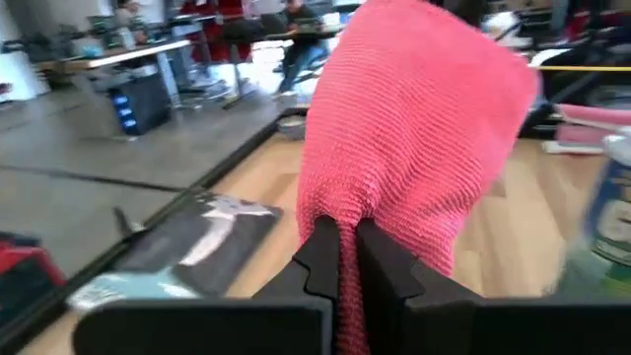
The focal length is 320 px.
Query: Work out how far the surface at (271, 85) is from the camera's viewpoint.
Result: 4.462 m
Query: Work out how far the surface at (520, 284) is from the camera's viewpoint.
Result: 0.316 m
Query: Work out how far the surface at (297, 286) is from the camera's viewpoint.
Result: 0.061 m
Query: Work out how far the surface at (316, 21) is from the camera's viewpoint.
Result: 3.488 m
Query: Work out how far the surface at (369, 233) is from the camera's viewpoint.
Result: 0.090 m
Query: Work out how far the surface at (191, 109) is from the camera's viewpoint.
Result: 4.121 m
